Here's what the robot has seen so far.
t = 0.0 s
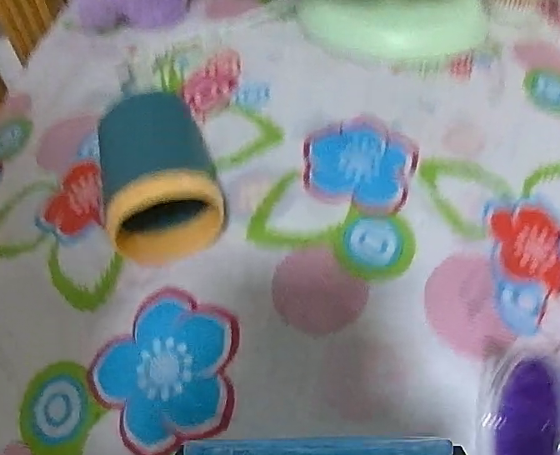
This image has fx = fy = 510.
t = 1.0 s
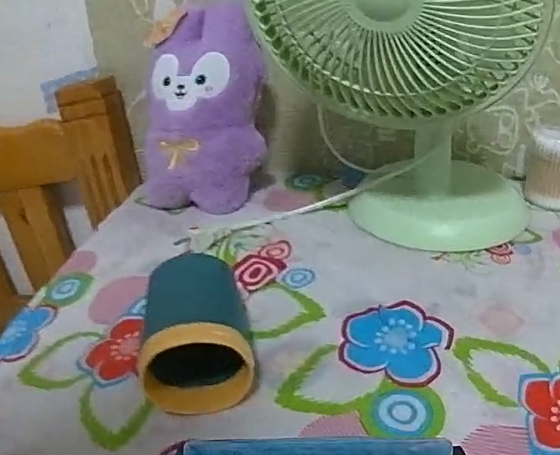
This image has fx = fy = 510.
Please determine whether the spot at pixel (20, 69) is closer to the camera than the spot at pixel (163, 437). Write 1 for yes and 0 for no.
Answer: 0
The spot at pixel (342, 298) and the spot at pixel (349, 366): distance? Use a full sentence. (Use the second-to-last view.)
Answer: Going straight from the spot at pixel (342, 298) to the spot at pixel (349, 366) covers 1.6 inches.
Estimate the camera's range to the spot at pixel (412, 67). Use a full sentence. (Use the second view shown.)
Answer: The spot at pixel (412, 67) lies at roughly 12.8 inches from the camera.
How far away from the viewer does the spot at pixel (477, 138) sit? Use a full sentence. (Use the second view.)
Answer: The distance from the camera to the spot at pixel (477, 138) is 21.3 inches.
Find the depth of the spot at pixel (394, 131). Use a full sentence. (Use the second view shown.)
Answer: Measured from the camera, the spot at pixel (394, 131) is 22.0 inches away.
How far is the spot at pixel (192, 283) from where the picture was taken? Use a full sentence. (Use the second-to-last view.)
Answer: In camera coordinates, the spot at pixel (192, 283) has a depth of 11.5 inches.
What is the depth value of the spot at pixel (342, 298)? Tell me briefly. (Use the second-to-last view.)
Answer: The spot at pixel (342, 298) sits 11.0 inches from the camera.
